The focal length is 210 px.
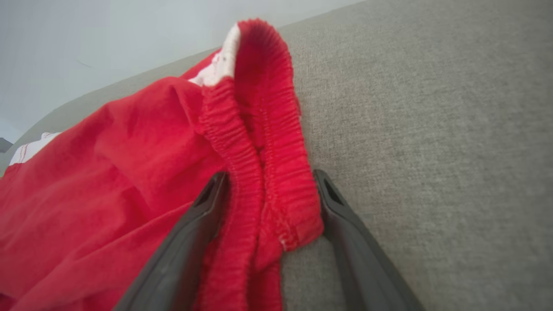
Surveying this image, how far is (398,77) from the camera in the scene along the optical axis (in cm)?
10.5

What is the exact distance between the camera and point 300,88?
0.124 m

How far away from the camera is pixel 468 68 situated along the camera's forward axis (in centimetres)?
9.5

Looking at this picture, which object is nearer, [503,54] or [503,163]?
[503,163]

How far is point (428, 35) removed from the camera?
12.2 centimetres

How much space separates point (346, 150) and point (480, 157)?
1.71 inches

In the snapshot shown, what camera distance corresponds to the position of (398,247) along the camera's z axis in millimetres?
63

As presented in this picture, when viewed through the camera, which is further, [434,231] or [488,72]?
[488,72]

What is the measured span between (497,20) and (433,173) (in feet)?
0.385

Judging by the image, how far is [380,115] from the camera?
0.093 m

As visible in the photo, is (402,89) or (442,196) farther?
(402,89)

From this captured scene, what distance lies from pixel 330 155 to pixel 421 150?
3.3cm

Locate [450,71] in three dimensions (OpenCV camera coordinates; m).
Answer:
(0.082, -0.039, 0.097)

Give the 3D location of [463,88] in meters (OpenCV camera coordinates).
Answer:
(0.080, -0.028, 0.088)

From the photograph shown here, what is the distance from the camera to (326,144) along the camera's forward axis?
0.310ft

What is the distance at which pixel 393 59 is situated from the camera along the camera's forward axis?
11.5 cm

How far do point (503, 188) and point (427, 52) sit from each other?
0.084 meters
